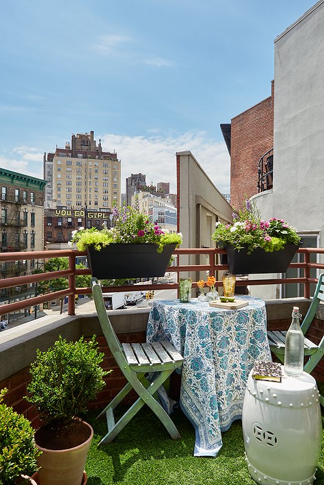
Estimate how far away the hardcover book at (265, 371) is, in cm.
172.1
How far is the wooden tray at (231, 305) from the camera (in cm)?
226.6
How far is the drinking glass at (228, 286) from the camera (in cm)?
250.6
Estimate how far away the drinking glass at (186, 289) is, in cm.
249.4
